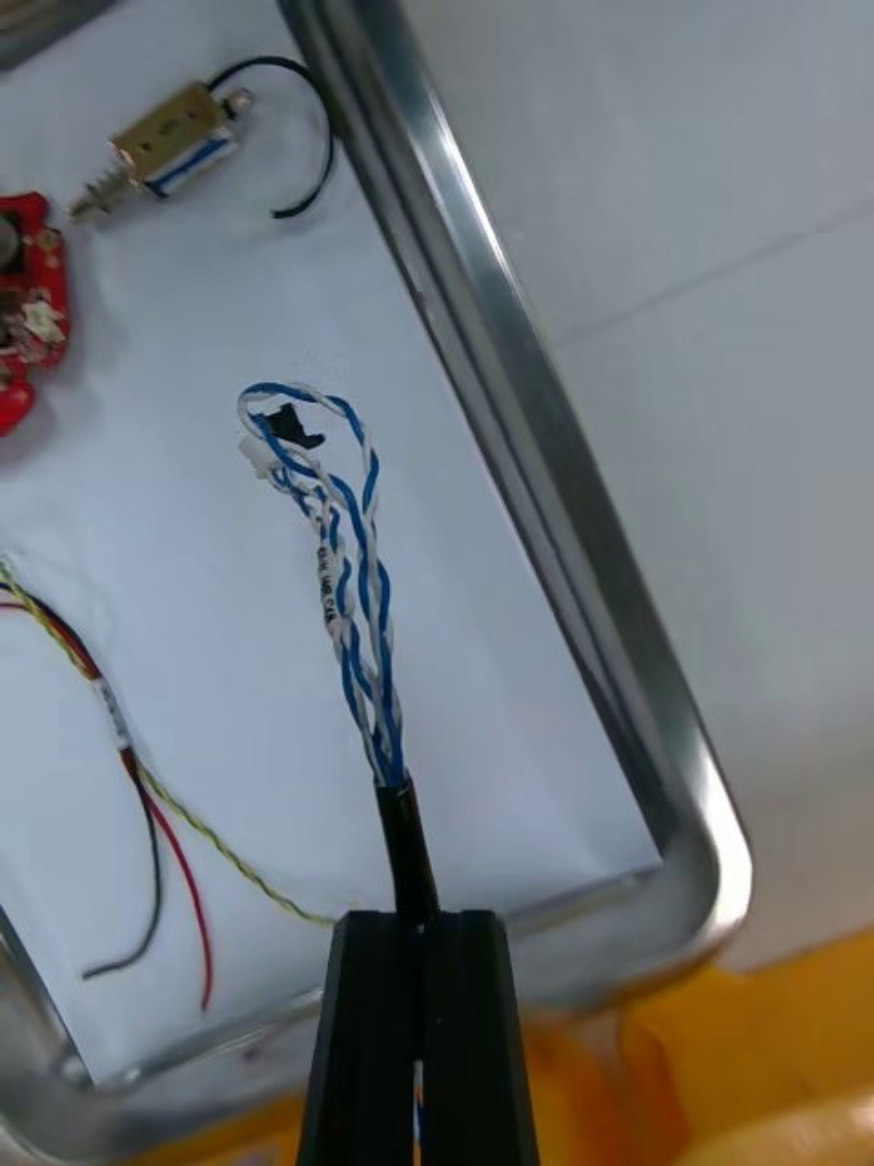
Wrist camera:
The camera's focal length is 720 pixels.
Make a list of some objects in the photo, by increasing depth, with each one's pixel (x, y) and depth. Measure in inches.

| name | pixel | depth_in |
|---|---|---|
| orange plastic bag | [783, 1052] | 8.1 |
| orange plastic bag | [576, 1110] | 8.5 |
| metal tray | [601, 946] | 8.6 |
| white paper sheet | [130, 501] | 8.7 |

